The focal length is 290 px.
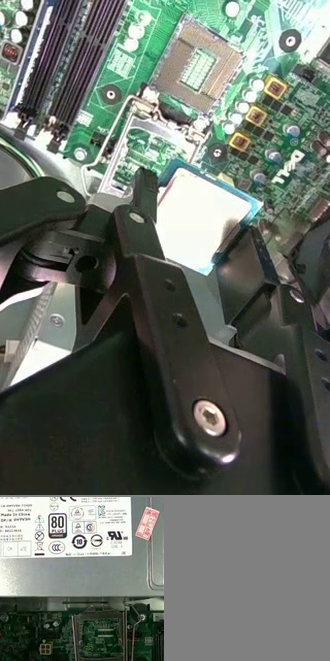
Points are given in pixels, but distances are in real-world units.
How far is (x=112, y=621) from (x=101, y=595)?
0.465 feet

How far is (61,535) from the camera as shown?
0.457 feet

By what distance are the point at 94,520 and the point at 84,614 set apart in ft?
0.488

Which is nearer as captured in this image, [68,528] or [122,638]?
[68,528]

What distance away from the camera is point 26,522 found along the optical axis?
0.460 feet

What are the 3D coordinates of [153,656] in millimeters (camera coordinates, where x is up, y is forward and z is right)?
(-74, 270, 68)

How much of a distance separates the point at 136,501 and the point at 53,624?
0.166 metres

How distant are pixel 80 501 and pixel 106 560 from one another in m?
0.031

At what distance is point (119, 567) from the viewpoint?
0.450 feet

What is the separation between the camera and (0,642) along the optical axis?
0.275 m

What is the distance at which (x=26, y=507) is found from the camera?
0.462 ft

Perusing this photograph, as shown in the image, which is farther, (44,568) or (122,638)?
(122,638)

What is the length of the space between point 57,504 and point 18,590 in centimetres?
4.5

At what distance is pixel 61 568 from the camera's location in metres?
0.138

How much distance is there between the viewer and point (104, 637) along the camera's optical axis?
0.893ft

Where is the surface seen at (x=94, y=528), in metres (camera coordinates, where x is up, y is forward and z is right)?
(0.024, 0.139, 0.006)

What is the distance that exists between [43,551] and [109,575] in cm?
3.3

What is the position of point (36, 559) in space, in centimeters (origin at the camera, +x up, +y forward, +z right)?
(0.9, 13.8, -2.2)

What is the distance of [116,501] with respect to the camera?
14.0 cm

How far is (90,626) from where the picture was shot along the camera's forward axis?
0.274m

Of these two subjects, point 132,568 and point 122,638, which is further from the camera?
point 122,638
